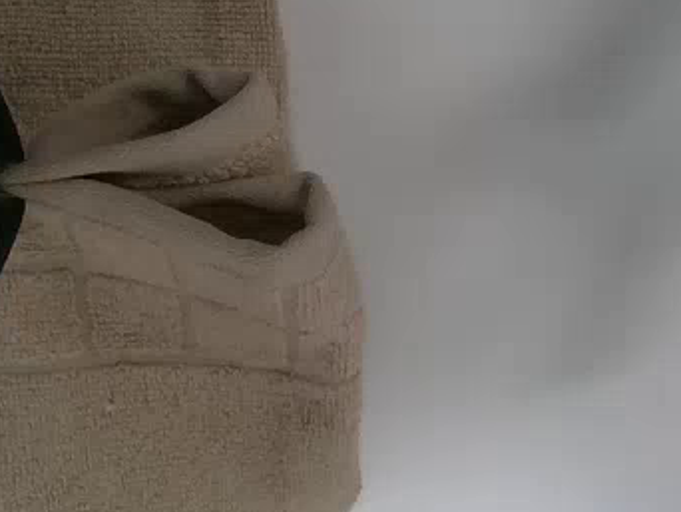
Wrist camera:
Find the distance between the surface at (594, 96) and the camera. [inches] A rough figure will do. 14 in
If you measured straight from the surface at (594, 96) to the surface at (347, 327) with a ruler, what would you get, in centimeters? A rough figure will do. 16 cm
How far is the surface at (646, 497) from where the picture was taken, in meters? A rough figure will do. 0.41 m
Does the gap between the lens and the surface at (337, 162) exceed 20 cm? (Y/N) Y
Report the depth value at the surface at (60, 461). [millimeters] 259 mm
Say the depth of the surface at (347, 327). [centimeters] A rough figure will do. 29 cm
